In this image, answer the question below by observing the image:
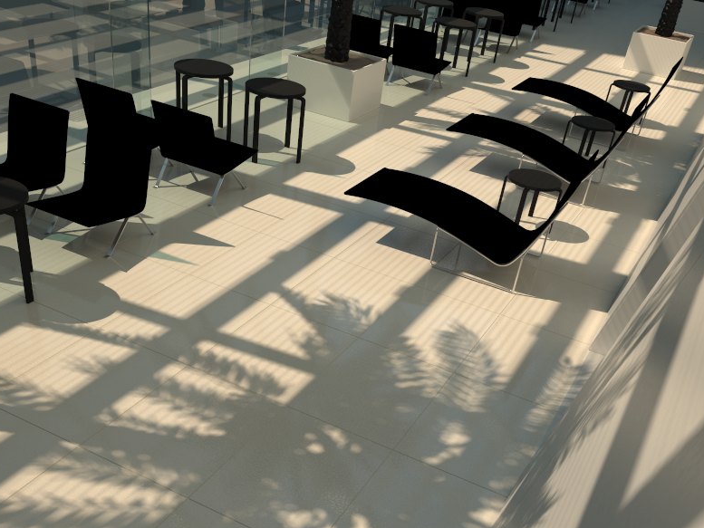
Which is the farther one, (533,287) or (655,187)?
(655,187)

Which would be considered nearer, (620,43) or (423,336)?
(423,336)

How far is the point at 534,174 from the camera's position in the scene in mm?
8725

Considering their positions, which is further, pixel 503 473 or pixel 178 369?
pixel 178 369

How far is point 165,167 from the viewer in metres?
8.54

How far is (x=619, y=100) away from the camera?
46.7 ft

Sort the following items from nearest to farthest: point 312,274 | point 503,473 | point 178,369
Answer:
1. point 503,473
2. point 178,369
3. point 312,274

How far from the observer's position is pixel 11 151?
784cm

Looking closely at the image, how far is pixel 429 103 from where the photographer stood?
1262cm

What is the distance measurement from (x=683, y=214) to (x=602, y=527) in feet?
15.7

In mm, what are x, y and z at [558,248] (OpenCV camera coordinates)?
(2122, -141, 8391)

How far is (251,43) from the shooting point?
11812 mm

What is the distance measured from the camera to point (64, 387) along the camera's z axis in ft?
17.2

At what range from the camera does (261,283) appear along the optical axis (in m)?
6.91

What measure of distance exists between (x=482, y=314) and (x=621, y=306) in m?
1.15

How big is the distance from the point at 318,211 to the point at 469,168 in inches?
103

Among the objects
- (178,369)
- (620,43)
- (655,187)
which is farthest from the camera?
(620,43)

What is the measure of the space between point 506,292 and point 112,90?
4.33m

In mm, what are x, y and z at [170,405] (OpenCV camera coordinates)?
(-1218, 933, 5217)

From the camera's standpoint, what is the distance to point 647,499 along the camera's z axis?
139 cm

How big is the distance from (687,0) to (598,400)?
20525mm

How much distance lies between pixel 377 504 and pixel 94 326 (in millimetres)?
2705

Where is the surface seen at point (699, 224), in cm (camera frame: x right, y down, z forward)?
(165, -18, 391)
